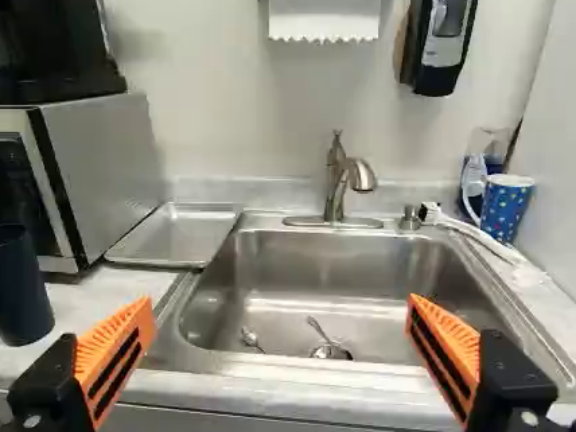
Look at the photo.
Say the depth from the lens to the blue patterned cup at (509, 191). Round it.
The camera is 26 in from the blue patterned cup at (509, 191).

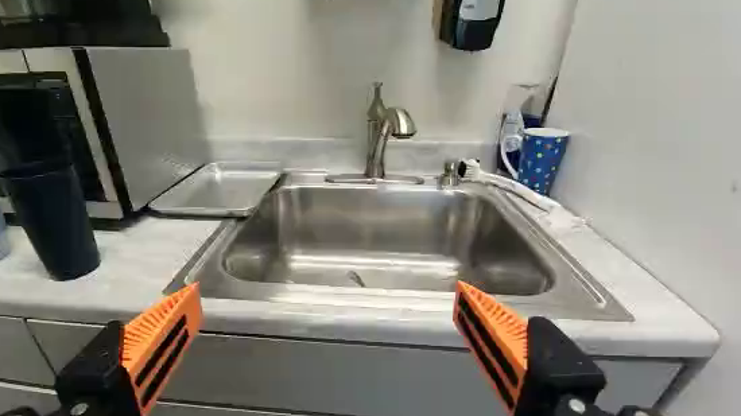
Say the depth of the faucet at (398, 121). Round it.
The camera is 24 in from the faucet at (398, 121).

